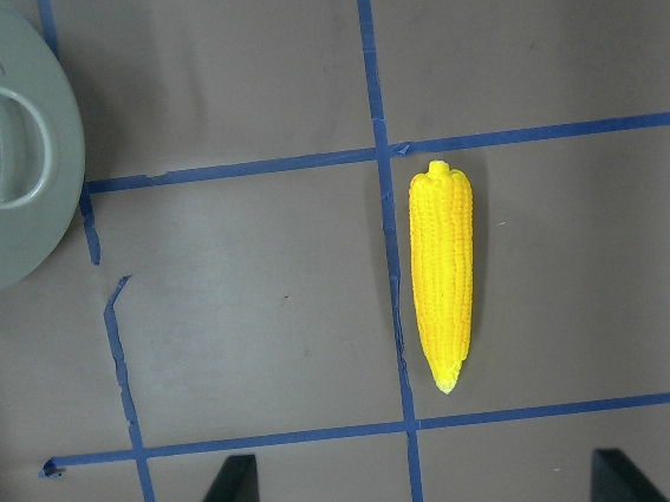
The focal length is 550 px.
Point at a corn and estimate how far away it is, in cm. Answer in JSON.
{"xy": [440, 191], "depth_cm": 39.9}
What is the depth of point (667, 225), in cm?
45.2
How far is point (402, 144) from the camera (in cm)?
43.8
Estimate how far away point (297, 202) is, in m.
0.448
